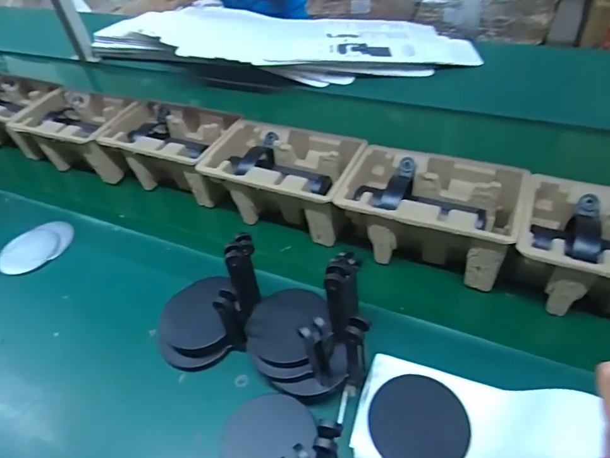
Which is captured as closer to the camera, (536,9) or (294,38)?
(294,38)

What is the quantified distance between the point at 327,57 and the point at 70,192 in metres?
0.642

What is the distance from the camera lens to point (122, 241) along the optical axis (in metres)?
0.704

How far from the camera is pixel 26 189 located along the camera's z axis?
1044 mm

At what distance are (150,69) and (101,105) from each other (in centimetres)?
44.9

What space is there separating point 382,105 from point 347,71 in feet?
0.533

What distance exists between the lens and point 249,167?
0.656 metres

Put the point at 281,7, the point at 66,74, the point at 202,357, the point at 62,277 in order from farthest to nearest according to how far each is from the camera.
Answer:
1. the point at 66,74
2. the point at 281,7
3. the point at 62,277
4. the point at 202,357

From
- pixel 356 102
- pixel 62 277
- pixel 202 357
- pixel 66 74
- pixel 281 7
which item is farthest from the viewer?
pixel 66 74

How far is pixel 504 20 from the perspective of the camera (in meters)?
1.710

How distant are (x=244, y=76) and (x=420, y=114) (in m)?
0.470

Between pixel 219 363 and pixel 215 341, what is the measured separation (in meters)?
0.028

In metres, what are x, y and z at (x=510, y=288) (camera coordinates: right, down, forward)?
(0.270, 0.078, 0.578)

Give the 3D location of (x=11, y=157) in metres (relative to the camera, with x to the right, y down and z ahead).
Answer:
(-0.681, -0.166, 1.018)

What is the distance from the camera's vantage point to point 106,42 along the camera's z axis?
131.4 centimetres

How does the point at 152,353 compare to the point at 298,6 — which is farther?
the point at 298,6

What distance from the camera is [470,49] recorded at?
41.97 inches

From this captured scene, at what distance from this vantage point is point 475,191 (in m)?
0.583

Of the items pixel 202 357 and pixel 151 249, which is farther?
pixel 151 249

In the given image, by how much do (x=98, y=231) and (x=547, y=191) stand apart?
0.678 m

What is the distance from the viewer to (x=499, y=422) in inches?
15.87

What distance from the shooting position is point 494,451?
0.386m

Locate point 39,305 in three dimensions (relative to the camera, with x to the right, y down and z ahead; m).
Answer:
(-0.384, 0.110, 0.635)
